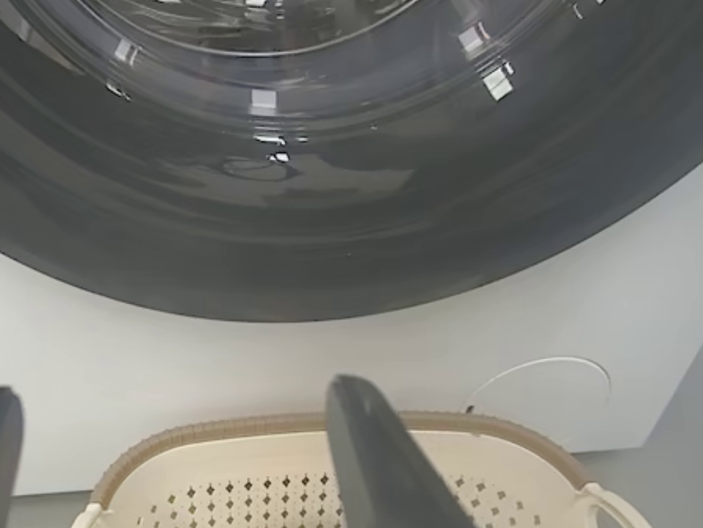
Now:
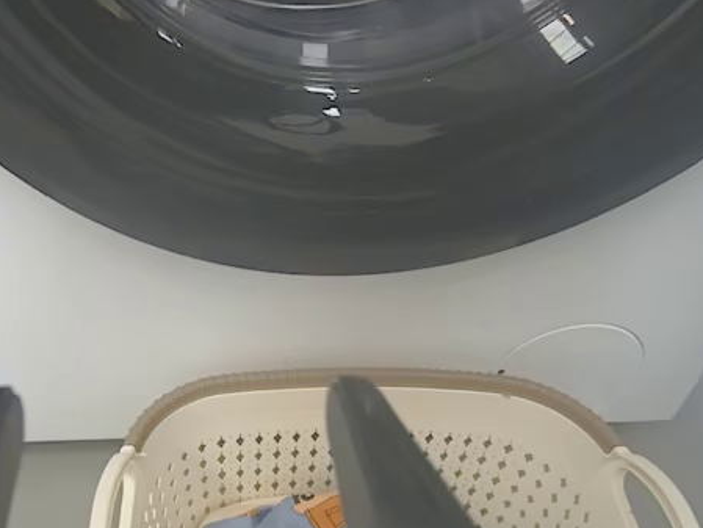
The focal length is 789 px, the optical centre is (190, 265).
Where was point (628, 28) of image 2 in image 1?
[577, 67]
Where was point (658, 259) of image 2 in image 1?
[621, 290]
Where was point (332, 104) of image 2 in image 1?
[282, 150]
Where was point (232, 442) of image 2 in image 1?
[202, 492]
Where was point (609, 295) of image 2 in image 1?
[575, 328]
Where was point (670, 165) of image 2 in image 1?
[626, 200]
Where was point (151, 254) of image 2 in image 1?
[111, 304]
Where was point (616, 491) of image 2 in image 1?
out of view
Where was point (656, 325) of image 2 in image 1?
[623, 355]
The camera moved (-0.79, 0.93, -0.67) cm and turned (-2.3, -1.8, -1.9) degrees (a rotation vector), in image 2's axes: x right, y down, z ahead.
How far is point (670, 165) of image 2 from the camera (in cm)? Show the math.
In image 1: (626, 200)
Lens distortion: too large to triangulate
Depth ≈ 36.4 cm
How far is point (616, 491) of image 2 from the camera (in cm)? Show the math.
In image 1: out of view, so can't triangulate
Depth ≈ 41.7 cm
